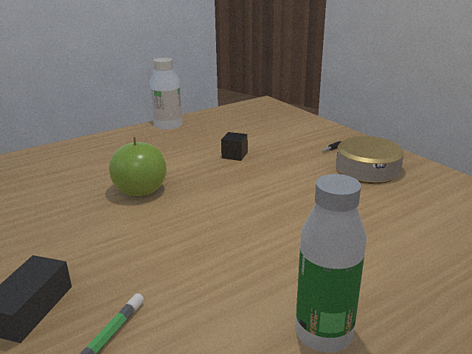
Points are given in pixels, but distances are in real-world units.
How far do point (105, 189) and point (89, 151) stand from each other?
0.13 m

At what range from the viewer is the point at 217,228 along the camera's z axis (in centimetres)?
51.3

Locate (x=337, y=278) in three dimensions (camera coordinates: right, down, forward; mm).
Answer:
(70, 70, 325)

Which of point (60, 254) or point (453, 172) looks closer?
point (60, 254)

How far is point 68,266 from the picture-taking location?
45.6 cm

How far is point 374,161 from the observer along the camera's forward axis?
0.58 metres

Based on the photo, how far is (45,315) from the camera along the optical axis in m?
0.40

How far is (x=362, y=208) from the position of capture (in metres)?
0.55

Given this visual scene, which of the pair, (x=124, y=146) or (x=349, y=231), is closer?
(x=349, y=231)

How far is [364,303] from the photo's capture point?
40.4cm

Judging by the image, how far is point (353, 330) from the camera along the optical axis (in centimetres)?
36.3

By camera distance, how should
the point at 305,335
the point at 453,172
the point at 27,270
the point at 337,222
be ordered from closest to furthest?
the point at 337,222
the point at 305,335
the point at 27,270
the point at 453,172

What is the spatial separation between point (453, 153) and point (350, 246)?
0.58 metres

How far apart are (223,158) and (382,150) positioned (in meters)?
0.22

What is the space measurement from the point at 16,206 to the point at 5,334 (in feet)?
0.74

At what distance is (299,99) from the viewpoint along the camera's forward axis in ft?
12.60

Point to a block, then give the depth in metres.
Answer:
(31, 296), 0.375 metres

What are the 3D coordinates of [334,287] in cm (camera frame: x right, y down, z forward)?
(6.9, 7.7, 32.8)
